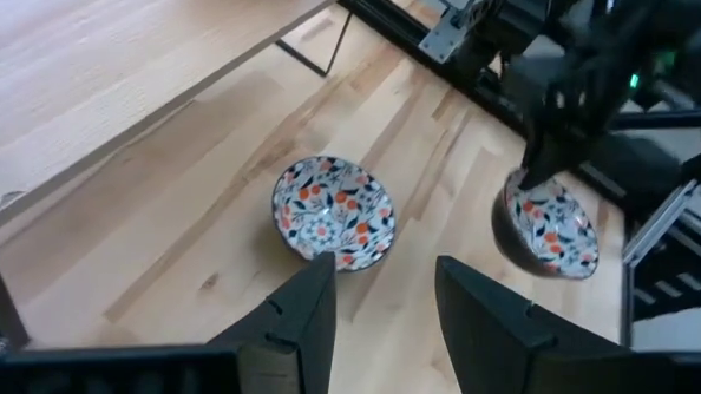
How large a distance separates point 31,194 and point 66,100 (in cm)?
6.1

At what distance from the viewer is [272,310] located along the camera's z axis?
0.231ft

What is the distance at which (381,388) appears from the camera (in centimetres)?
34.8

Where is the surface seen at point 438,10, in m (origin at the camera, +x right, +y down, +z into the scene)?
(0.168, -0.357, 0.730)

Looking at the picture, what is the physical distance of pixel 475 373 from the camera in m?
0.08

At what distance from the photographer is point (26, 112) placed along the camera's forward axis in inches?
8.15

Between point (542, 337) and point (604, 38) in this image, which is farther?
point (604, 38)

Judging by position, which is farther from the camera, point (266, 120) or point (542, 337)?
point (266, 120)

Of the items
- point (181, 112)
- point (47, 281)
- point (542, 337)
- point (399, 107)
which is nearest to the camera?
point (542, 337)

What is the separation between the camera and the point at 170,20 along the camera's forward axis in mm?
278

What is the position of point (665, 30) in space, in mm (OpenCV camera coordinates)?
(220, -117, 263)

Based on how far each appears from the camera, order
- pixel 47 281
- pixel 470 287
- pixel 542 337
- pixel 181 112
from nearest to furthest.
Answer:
pixel 542 337, pixel 470 287, pixel 47 281, pixel 181 112

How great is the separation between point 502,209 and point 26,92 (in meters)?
0.38

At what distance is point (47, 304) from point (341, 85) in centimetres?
40.4

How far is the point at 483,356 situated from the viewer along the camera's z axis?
7.5cm

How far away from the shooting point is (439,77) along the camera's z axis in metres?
0.63

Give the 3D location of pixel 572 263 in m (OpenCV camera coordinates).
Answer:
(0.222, 0.067, 0.374)

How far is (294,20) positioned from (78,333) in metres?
0.30

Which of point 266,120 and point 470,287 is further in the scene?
point 266,120

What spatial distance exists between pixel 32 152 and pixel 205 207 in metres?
0.18

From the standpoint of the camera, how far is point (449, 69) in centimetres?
62.1

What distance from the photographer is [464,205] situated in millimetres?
503

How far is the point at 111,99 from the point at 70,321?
0.18m
